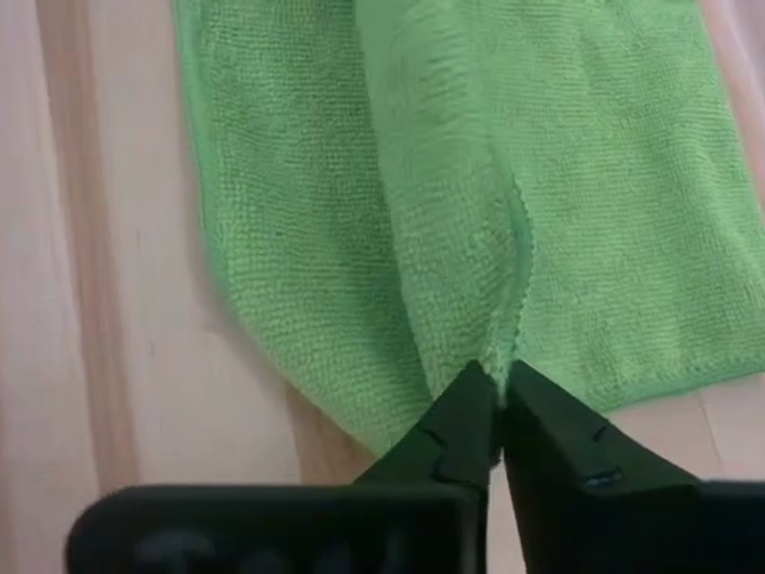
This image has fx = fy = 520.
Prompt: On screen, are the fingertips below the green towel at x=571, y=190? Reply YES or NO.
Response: YES

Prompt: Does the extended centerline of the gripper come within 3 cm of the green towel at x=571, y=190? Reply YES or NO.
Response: NO

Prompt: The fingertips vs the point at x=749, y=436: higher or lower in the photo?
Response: higher

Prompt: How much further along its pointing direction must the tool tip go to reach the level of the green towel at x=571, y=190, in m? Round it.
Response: 0.07 m

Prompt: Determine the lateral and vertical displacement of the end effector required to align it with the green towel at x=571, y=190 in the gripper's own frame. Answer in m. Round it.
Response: right: 0.03 m and up: 0.03 m

